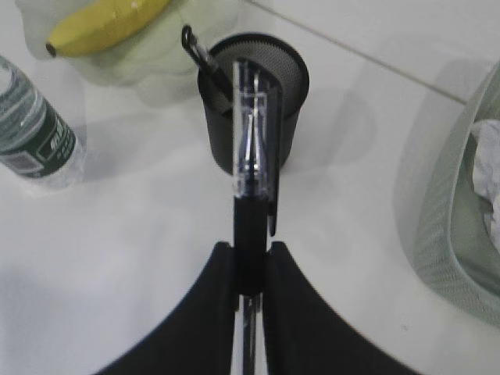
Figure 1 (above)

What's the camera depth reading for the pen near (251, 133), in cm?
approximately 10.4 cm
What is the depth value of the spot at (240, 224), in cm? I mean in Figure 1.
approximately 11.0 cm
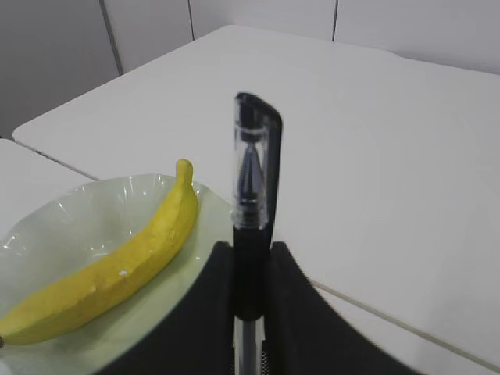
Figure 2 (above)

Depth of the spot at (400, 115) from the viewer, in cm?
approximately 58.1 cm
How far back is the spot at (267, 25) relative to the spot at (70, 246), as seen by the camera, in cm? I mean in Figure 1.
approximately 9.5 cm
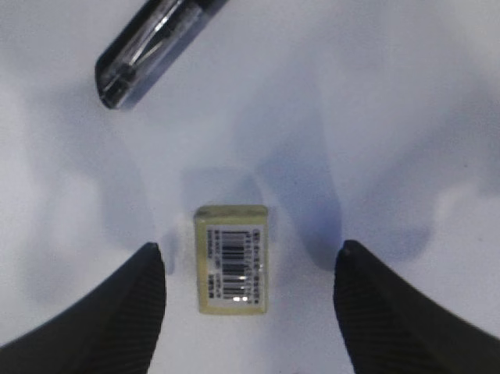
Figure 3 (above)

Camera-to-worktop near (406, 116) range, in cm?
approximately 11.3 cm
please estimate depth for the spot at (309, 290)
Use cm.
approximately 12.8 cm
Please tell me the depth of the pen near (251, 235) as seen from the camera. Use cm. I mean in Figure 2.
approximately 10.7 cm
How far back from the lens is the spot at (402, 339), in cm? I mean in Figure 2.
approximately 30.6 cm
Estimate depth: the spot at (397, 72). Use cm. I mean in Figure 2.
approximately 70.6 cm
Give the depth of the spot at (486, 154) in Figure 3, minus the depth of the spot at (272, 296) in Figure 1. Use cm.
2.7 cm
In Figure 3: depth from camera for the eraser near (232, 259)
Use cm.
approximately 11.4 cm
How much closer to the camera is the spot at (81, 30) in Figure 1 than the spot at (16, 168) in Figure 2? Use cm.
15.0 cm
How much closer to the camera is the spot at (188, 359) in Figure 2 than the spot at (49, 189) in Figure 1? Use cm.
29.6 cm
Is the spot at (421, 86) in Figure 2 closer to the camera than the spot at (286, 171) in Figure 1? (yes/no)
no
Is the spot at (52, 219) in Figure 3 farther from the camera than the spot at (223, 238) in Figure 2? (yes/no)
no
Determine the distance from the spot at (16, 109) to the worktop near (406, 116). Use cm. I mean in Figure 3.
approximately 11.9 cm
